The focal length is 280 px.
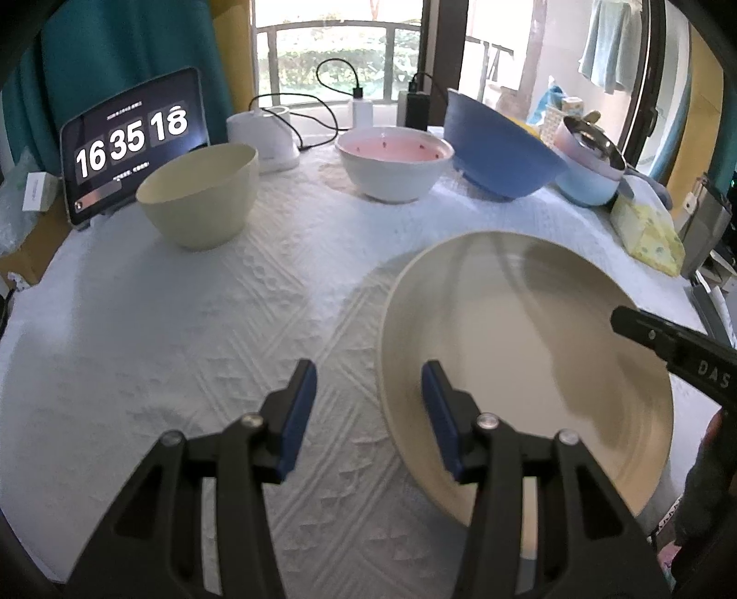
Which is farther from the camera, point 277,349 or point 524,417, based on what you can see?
point 277,349

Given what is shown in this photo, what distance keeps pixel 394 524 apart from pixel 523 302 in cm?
15.6

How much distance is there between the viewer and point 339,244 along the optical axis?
228 mm

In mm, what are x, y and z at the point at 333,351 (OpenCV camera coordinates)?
(-19, 32, 165)

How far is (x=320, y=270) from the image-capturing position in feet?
0.682

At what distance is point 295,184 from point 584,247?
1.116 feet

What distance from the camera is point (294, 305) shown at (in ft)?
0.608

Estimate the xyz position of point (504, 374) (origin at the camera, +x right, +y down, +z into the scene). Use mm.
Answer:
(78, 43, 141)

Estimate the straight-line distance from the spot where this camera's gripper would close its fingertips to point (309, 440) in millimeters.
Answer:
47

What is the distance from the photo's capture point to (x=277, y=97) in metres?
1.433

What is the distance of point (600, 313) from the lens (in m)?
0.151

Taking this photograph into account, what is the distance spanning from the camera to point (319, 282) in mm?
200

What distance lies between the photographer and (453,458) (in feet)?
0.229

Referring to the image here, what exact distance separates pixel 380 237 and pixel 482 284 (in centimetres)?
9.9

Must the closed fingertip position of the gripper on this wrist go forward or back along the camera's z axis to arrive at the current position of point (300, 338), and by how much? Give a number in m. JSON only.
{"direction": "forward", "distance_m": 0.038}

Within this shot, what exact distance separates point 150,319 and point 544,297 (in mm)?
288

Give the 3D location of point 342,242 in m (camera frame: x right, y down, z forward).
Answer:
(-0.019, -0.046, 0.230)

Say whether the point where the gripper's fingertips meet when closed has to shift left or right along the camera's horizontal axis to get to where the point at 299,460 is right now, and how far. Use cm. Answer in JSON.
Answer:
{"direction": "left", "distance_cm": 3.3}

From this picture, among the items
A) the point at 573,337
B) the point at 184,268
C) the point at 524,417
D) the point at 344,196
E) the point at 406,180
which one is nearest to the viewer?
the point at 524,417

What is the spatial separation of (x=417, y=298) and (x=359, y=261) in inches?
3.04

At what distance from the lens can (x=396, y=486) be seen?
0.116 m

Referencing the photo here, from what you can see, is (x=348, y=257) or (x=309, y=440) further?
(x=348, y=257)

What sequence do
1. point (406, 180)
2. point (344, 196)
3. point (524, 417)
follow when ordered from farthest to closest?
1. point (344, 196)
2. point (406, 180)
3. point (524, 417)

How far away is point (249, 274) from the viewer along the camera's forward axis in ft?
0.665

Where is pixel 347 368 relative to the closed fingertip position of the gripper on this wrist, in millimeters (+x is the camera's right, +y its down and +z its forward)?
(-10, 6, 27)

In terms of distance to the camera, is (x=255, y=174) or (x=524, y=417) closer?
(x=524, y=417)

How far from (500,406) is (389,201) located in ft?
0.706
